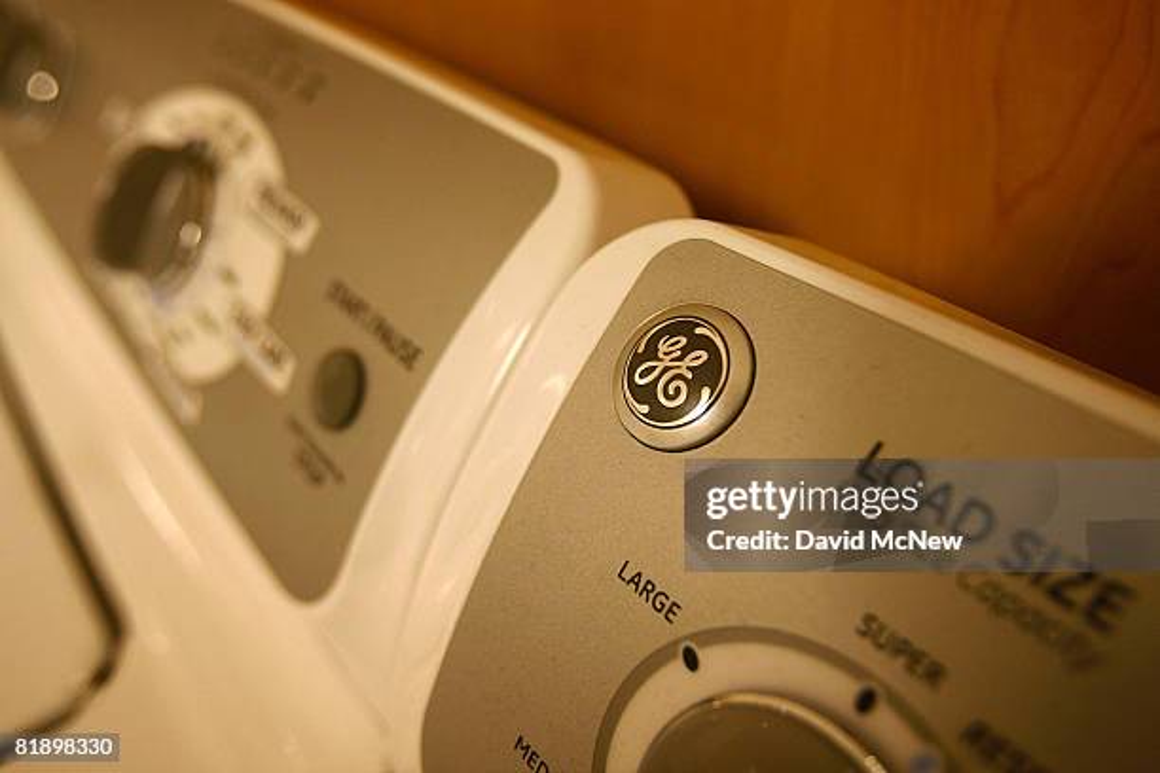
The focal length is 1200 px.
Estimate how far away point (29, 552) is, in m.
0.347
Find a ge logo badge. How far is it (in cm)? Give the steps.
Location: (683, 377)
Opposite edges: (639, 440), (728, 315)
Size in the image = sqrt((728 - 639)**2 + (440 - 315)**2) = 153 px
Actual size ~ 3.2 cm
Distance from the camera = focal length * actual size / size in the image = 1200 * 3.2 / 153 = 25.1 cm
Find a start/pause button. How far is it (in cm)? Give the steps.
Location: (338, 389)
Opposite edges: (332, 429), (345, 349)
Size in the image = sqrt((345 - 332)**2 + (429 - 349)**2) = 81 px
Actual size ~ 2.0 cm
Distance from the camera = focal length * actual size / size in the image = 1200 * 2.0 / 81 = 29.6 cm
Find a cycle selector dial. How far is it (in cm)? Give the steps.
Location: (158, 213)
Opposite edges: (135, 271), (186, 143)
Size in the image = sqrt((186 - 135)**2 + (271 - 143)**2) = 138 px
Actual size ~ 3.9 cm
Distance from the camera = focal length * actual size / size in the image = 1200 * 3.9 / 138 = 33.9 cm
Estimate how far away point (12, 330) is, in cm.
38.0
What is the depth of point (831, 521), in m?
0.230
